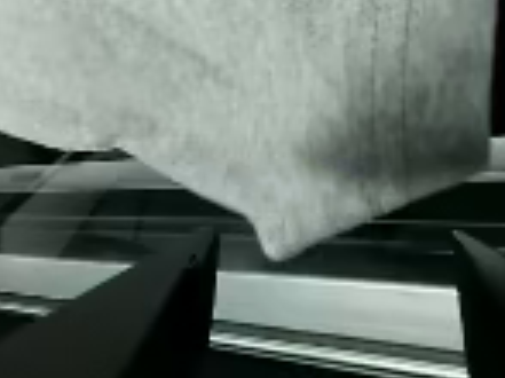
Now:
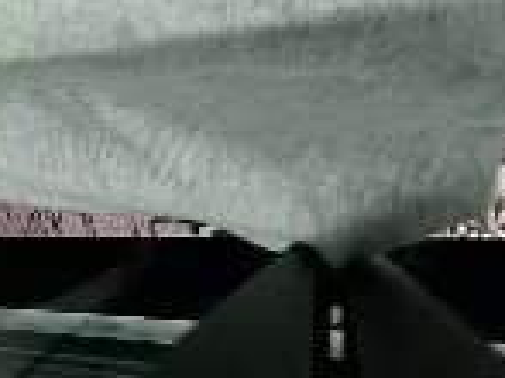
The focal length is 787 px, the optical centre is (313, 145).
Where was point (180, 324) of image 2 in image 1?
[104, 169]
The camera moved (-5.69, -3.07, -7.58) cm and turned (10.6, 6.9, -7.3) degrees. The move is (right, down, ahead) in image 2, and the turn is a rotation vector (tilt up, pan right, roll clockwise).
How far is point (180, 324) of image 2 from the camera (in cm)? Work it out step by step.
Match in image 1: (104, 169)
Lens distortion: small
With the camera's turn undone = (104, 169) rotated by (-10.6, -6.9, 7.3) degrees = (-18, 286)
Disparity in x = -18 - 180 = -198 px
Pixels from centre = -18 - 313 = -331 px
Depth = (focal length * move right - pixels from centre * move ahead) / disparity = (787 * (-5.69) - (-331) * (-7.58)) / (-198) = (-4478.03 - 2508.98) / (-198) = -6987.01 / (-198) = 35.3 cm
